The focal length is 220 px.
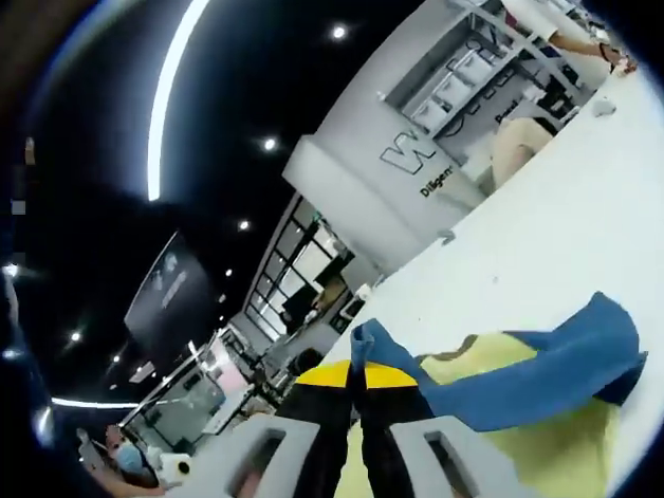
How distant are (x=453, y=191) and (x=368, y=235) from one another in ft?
3.819

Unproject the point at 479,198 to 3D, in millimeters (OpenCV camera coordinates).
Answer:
(1631, -594, 2056)

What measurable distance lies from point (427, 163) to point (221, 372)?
2.642 meters

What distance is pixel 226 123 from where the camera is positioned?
6.402 ft

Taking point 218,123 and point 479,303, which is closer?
point 479,303

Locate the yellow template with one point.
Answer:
(545, 461)

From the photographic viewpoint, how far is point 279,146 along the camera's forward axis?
284.1cm

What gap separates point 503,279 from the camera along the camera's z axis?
0.990 feet

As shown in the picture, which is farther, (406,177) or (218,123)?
(406,177)

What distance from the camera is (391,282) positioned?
1.028m

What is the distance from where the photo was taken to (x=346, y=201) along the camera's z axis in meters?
2.747

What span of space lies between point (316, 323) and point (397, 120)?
2513 millimetres

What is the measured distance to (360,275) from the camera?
8.099 feet

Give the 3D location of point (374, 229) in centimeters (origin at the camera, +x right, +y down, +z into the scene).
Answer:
(51.7, -23.3, 266.8)

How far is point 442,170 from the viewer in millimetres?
2199

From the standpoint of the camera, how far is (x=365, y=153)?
262.7cm

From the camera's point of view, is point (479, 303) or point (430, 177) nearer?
point (479, 303)

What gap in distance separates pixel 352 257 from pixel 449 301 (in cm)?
234.1
